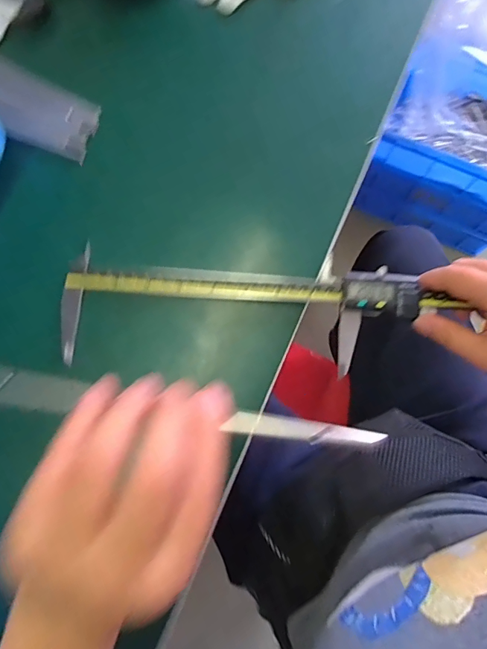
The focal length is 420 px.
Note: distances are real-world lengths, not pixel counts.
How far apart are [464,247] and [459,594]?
0.976 metres

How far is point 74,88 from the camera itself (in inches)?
15.51

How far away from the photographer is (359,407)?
23.34 inches

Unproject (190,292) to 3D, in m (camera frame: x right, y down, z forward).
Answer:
(-0.041, -0.027, 0.334)

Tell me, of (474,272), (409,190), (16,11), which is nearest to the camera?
(474,272)

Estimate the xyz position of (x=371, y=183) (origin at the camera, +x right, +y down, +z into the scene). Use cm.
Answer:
(31.6, -35.1, 100.0)

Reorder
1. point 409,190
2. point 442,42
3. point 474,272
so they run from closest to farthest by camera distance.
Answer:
point 474,272 → point 442,42 → point 409,190

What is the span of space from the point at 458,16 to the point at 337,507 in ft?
2.935

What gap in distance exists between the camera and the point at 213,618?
2.798 feet

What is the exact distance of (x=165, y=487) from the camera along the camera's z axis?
16.3 cm

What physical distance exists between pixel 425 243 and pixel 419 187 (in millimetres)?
457

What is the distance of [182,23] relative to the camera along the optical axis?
0.412m

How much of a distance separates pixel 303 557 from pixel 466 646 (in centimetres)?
22.7

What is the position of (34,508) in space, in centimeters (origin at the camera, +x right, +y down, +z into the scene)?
(-7.7, 6.8, 16.6)

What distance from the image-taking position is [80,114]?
0.366 metres

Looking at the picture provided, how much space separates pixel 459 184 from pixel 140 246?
0.750 m

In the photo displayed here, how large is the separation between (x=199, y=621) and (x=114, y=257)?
2.520 ft

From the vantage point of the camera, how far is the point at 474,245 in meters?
0.996

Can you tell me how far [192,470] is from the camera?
0.170 metres

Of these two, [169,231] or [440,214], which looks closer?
[169,231]

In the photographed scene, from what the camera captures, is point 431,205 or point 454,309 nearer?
point 454,309

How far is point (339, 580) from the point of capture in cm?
34.4

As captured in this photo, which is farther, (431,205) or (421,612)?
(431,205)
